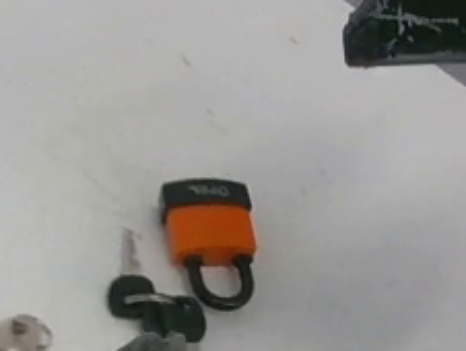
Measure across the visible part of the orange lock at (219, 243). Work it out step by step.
True size ≈ 4.3 cm
Edge pixels: (169, 250), (255, 238)
Size in the image = sqrt((255 - 169)^2 + (250 - 238)^2) = 87 px
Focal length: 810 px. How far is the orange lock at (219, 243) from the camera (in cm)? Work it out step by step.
Distance = focal length * true size / size in the image = 810 * 4.3 / 87 = 40.0 cm
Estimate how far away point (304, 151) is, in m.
0.493
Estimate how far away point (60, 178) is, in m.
0.420
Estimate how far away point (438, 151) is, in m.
0.536
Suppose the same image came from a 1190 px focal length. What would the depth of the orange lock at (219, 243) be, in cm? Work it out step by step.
Distance = focal length * true size / size in the image = 1190 * 4.3 / 87 = 58.8 cm
